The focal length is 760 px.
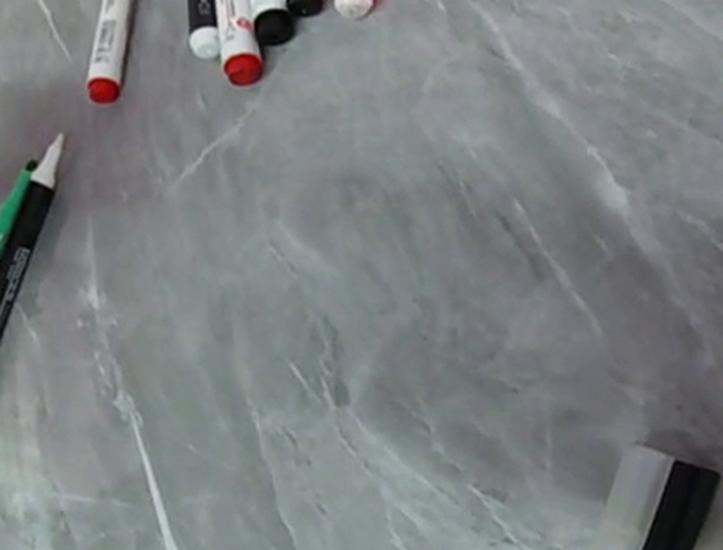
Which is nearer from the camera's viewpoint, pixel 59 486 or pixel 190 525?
pixel 190 525

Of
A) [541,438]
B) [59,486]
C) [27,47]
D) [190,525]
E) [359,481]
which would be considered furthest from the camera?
[27,47]

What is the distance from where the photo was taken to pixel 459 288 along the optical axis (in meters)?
0.248

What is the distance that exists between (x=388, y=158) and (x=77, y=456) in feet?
0.585

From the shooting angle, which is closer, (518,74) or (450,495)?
(450,495)

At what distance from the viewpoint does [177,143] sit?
0.318m

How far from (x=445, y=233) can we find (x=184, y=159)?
0.123 metres

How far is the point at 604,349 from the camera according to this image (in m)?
0.223

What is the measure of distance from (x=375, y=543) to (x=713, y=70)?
193 mm

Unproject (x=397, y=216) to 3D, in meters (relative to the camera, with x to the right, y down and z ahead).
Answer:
(0.012, -0.020, 0.265)

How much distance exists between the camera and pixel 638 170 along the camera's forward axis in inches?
9.11

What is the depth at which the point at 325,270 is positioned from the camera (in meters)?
0.271

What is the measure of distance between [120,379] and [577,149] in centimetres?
19.9

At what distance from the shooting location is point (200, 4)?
31.7 centimetres

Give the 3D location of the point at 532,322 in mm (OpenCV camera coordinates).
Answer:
(54, 15, 235)

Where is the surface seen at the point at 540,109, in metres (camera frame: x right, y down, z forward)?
(0.062, -0.056, 0.251)

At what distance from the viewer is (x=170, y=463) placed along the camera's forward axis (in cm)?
27.8

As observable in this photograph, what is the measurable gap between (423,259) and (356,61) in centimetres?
8.8

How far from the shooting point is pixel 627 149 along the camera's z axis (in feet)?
0.769

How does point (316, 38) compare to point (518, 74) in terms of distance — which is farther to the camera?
point (316, 38)

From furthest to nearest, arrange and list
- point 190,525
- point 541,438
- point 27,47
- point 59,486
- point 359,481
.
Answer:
point 27,47 → point 59,486 → point 190,525 → point 359,481 → point 541,438

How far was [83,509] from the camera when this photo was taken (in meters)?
0.291

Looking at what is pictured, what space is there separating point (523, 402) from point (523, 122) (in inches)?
3.72
